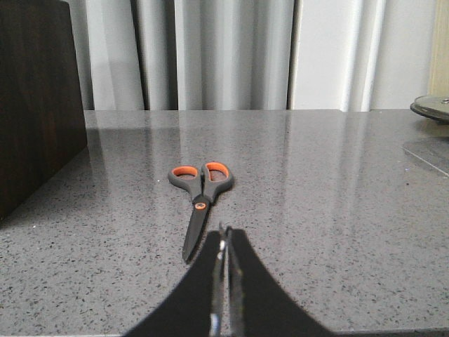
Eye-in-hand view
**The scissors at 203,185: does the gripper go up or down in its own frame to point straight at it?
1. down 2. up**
1.

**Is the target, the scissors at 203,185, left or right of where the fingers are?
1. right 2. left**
2.

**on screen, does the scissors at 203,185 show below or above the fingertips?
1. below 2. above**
2.

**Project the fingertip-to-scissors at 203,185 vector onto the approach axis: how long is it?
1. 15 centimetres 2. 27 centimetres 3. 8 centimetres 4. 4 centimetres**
2.

